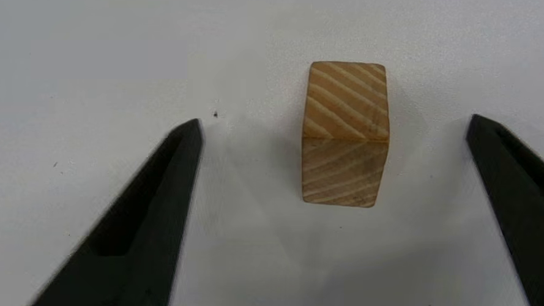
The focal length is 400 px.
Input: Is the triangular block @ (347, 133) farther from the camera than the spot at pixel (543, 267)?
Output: Yes.
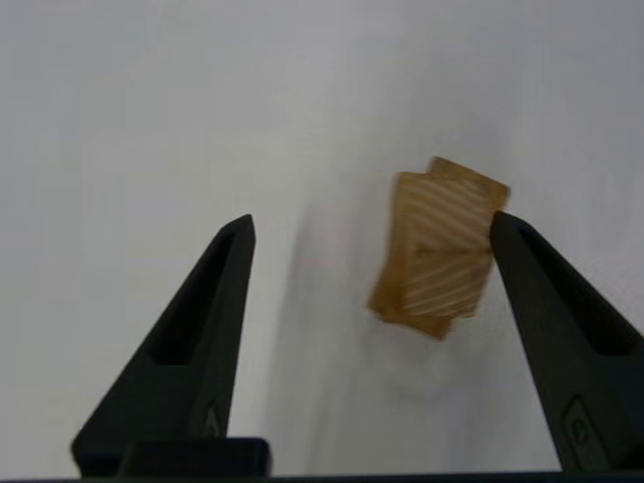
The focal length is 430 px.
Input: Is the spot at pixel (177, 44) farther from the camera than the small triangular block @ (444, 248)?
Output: Yes.
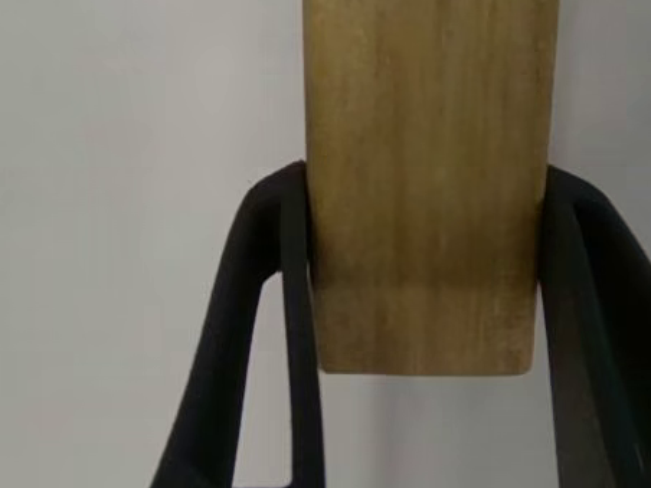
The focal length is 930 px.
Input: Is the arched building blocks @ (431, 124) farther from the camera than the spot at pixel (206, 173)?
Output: No.
